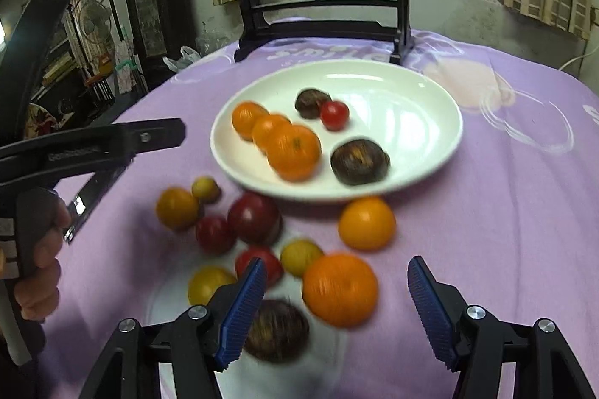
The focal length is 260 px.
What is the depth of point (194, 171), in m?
0.25
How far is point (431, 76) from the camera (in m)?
0.35
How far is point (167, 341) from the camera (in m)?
0.06
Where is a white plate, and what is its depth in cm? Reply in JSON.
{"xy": [404, 91], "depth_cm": 30.2}
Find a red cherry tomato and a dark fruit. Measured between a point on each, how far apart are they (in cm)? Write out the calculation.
Red cherry tomato: at (334, 114), depth ≈ 25.1 cm
Dark fruit: at (275, 331), depth ≈ 12.8 cm
Difference in the image plane ≈ 15.8 cm
Depth difference = 25.1 − 12.8 = 12.3 cm
Total distance = √(difference in the image plane² + depth difference²) = √(15.8² + 12.3²) = 20.0 cm
